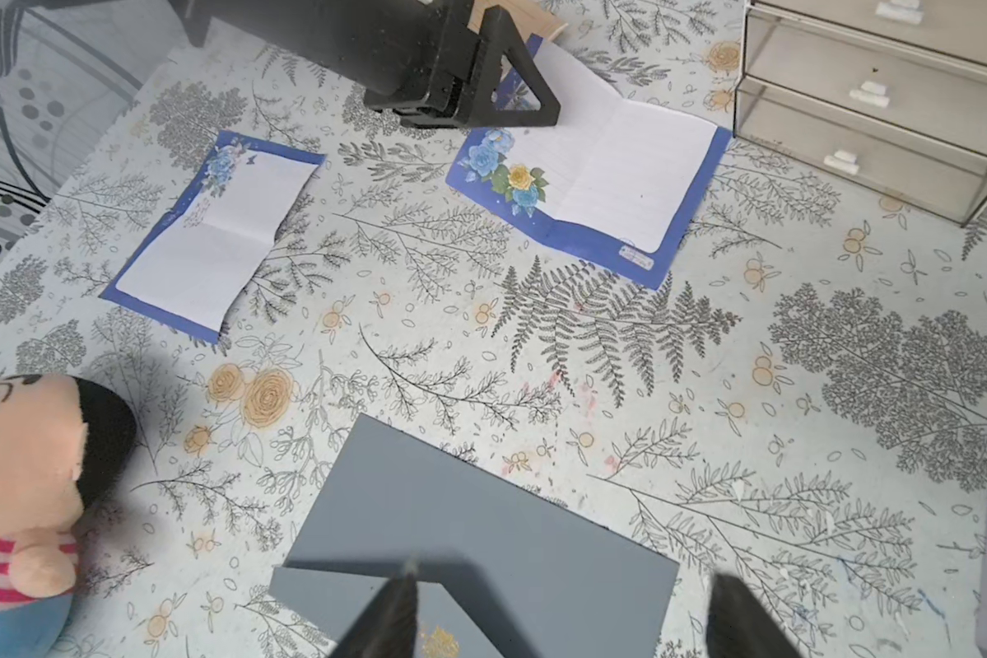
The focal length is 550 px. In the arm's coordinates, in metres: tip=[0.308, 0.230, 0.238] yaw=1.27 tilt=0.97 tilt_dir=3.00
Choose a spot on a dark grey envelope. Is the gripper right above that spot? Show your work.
Dark grey envelope: pixel (565, 591)
Going straight down, the gripper lands at: (659, 607)
Offset right in the picture: about -0.050 m
Offset up in the picture: about 0.006 m
Picture right, in the arm's axes = (cos(yaw), sin(yaw)) = (cos(1.27), sin(1.27)) = (0.296, 0.955)
Picture up, in the arm's axes = (-sin(yaw), cos(yaw)) = (-0.955, 0.296)
Move = offset right * picture right + offset up * picture up = -0.050 * (0.296, 0.955) + 0.006 * (-0.955, 0.296) = (-0.021, -0.046) m
Goal = tip + move = (0.308, 0.230) + (-0.021, -0.046) = (0.287, 0.184) m
Distance to move = sqrt((-0.021)^2 + (-0.046)^2) = 0.051 m
Lined up (within 0.02 m)? 0.051 >= 0.02, so no
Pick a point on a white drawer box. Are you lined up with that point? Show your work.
White drawer box: pixel (906, 87)
Going straight down, the gripper lands at: (659, 607)
Offset right in the picture: about 0.146 m
Offset up in the picture: about 0.220 m
Picture right, in the arm's axes = (cos(yaw), sin(yaw)) = (cos(1.27), sin(1.27)) = (0.296, 0.955)
Picture up, in the arm's axes = (-sin(yaw), cos(yaw)) = (-0.955, 0.296)
Move = offset right * picture right + offset up * picture up = 0.146 * (0.296, 0.955) + 0.220 * (-0.955, 0.296) = (-0.167, 0.205) m
Goal = tip + move = (0.308, 0.230) + (-0.167, 0.205) = (0.141, 0.435) m
Distance to move = sqrt((-0.167)^2 + 0.205^2) = 0.264 m
Lined up (within 0.02 m)? 0.264 >= 0.02, so no
